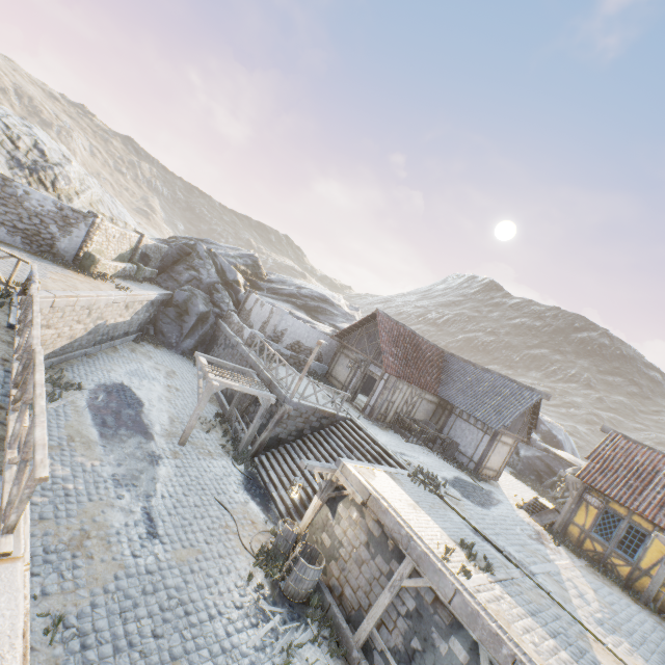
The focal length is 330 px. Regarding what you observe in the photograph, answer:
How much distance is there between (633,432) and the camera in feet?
221

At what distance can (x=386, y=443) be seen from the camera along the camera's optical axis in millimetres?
16281

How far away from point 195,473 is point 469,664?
975 centimetres

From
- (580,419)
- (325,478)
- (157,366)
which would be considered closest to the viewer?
(325,478)

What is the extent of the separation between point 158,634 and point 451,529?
830 cm

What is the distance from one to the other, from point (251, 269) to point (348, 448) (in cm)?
2628

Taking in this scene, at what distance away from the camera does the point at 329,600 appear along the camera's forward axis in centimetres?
938

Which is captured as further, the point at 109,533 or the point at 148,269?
the point at 148,269

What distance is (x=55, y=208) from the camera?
17.0 meters

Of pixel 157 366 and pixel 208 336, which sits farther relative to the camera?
pixel 208 336

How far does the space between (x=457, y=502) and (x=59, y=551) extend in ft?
41.7

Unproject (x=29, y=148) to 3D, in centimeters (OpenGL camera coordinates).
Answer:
(-2044, 1245, -2244)

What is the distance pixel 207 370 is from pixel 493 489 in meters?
16.2

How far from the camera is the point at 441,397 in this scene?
21359mm

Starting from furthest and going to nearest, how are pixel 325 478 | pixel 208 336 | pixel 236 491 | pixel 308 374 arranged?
pixel 208 336 > pixel 308 374 > pixel 236 491 > pixel 325 478

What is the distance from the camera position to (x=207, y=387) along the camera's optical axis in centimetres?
1348

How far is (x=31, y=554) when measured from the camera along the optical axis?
709 centimetres

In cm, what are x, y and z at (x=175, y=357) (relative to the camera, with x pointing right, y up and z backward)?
(-1088, -176, -2298)

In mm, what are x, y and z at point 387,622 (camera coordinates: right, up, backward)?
(1366, -7274, -8328)

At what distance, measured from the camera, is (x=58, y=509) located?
8.34m

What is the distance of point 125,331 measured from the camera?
67.5 ft

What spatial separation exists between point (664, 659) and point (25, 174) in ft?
118

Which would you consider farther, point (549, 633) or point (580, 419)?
point (580, 419)
